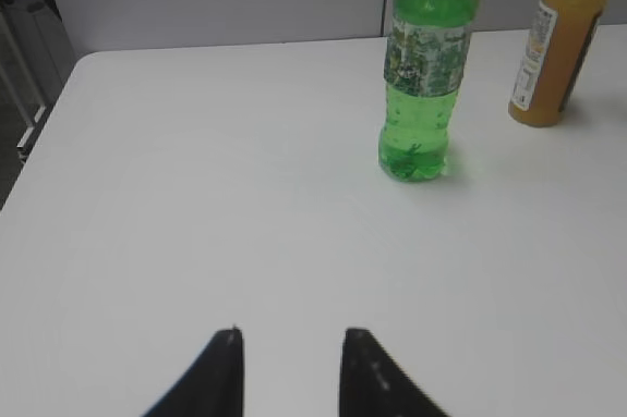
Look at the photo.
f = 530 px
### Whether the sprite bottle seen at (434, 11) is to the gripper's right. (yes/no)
Yes.

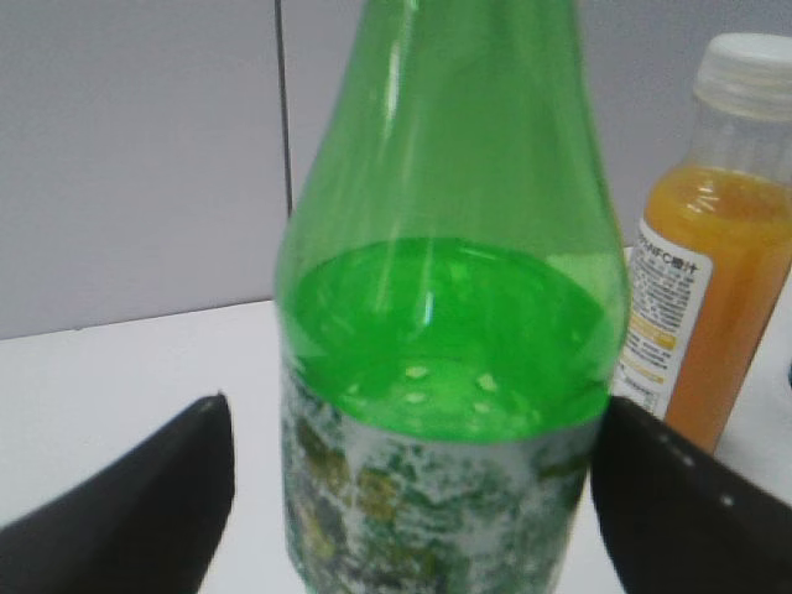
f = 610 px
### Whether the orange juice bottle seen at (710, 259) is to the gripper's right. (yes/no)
Yes.

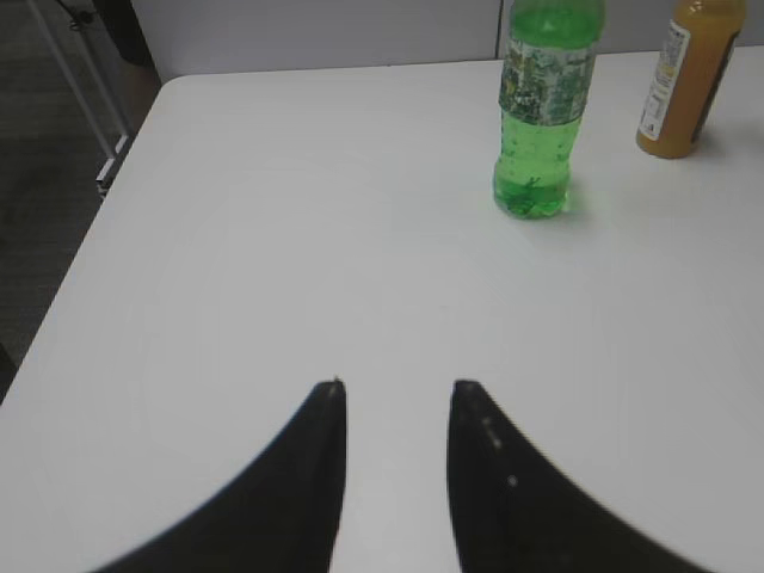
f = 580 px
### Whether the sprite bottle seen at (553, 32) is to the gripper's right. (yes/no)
Yes.

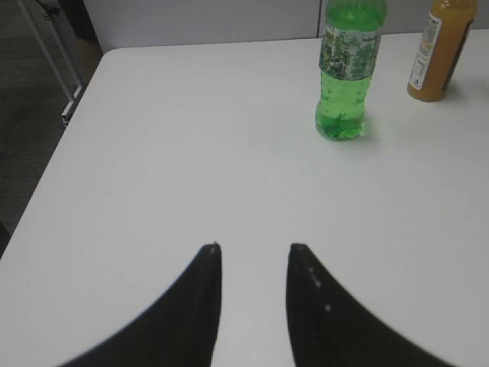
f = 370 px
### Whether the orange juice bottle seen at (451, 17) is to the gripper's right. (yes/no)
Yes.

